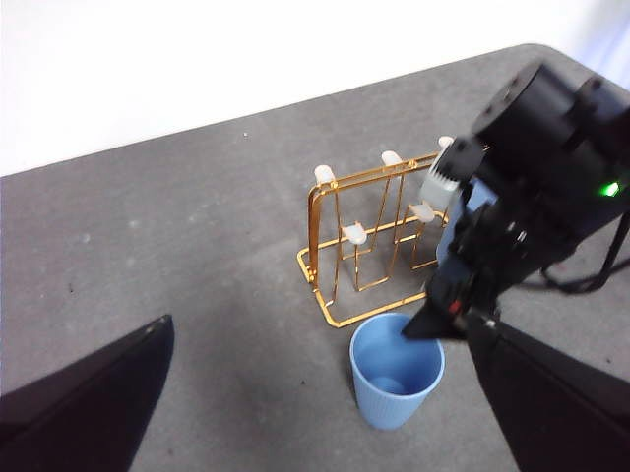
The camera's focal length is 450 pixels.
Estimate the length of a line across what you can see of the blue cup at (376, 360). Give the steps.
Physical size ≈ 8.0 cm
Endpoints: (351, 339), (424, 399)
Apparent size = √((424 - 351)² + (399 - 339)²) = 94 px
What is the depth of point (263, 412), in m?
0.473
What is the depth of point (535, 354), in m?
0.102
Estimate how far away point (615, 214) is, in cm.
28.5
